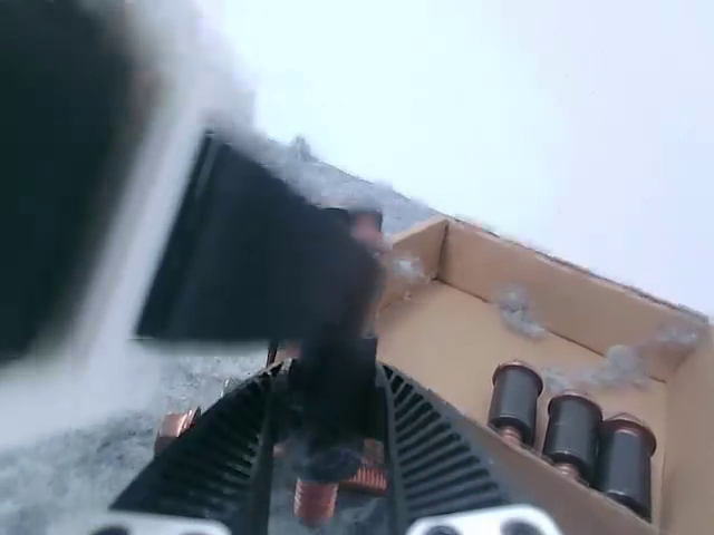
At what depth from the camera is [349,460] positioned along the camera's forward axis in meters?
0.114

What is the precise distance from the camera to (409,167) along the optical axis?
45.5 cm

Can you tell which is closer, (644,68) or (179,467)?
(179,467)

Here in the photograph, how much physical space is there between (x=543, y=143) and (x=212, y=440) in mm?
358

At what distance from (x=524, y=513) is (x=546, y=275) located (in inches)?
9.00

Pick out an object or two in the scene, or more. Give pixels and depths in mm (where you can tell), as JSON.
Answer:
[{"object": "dark sleeve", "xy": [336, 390], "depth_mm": 110}, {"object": "box", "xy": [469, 336]}]

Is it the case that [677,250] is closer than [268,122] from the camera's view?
Yes

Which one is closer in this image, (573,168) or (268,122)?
(573,168)

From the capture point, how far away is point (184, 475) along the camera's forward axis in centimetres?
8.4

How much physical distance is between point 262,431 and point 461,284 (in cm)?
23.4

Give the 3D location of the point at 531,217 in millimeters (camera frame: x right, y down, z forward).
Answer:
(145, -38, 409)

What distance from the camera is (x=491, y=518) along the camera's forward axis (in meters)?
0.075

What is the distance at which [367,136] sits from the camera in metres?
0.467

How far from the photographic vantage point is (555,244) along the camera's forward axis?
1.332 feet

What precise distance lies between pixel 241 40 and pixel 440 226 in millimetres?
327

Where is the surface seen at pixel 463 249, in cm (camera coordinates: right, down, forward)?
(6.8, -0.9, 30.6)

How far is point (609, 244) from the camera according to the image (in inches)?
15.08

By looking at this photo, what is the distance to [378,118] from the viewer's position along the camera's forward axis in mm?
453
